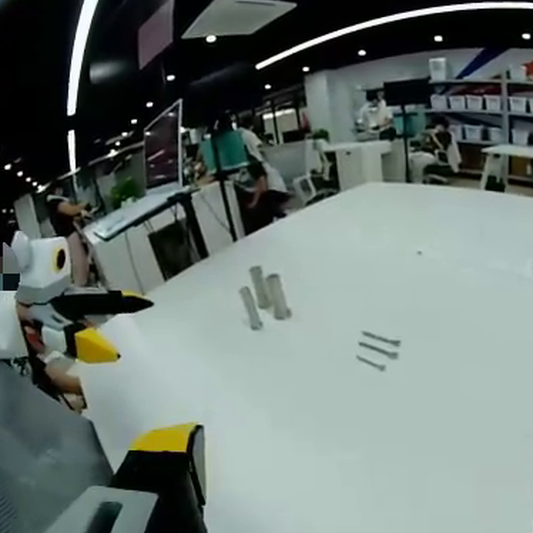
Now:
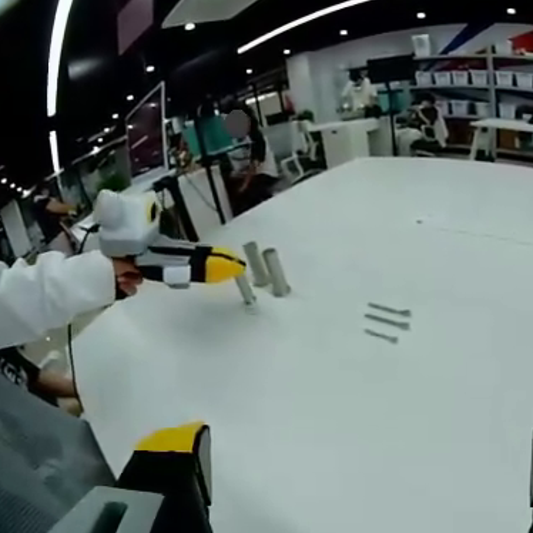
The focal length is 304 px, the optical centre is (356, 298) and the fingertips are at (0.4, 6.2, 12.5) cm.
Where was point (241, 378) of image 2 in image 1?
[239, 392]
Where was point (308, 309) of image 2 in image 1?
[306, 333]
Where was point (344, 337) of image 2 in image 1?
[337, 362]
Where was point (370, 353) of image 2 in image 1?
[361, 379]
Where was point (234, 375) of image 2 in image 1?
[232, 389]
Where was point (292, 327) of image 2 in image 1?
[290, 349]
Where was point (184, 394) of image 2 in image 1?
[186, 402]
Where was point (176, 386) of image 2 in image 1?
[178, 395]
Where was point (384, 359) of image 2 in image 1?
[373, 385]
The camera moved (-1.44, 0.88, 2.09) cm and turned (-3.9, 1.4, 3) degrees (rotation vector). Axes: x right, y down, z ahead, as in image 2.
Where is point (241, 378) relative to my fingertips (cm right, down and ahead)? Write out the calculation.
Same point in image 1: (239, 392)
Lens distortion: too large to triangulate
Depth: about 29.0 cm
Right of the camera: about -11.8 cm
Down from the camera: about 8.3 cm
From the fingertips = (right, down, depth) - fingertips = (-11.8, 8.3, 29.0) - (0.4, 6.2, 12.5) = (-12.2, 2.1, 16.5) cm
Between the fingers? no
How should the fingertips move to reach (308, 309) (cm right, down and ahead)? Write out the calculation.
Same point in image 1: (306, 333)
Lens distortion: small
With the camera's turn undone = (306, 333) rotated by (3.9, -1.4, -3) degrees = (300, 315)
Disparity in x = 300 - 308 = -8 px, too small to triangulate
Depth: about 36.8 cm
Right of the camera: about -5.8 cm
Down from the camera: about 1.5 cm
From the fingertips = (right, down, depth) - fingertips = (-5.8, 1.5, 36.8) - (0.4, 6.2, 12.5) = (-6.2, -4.7, 24.3) cm
Between the fingers? no
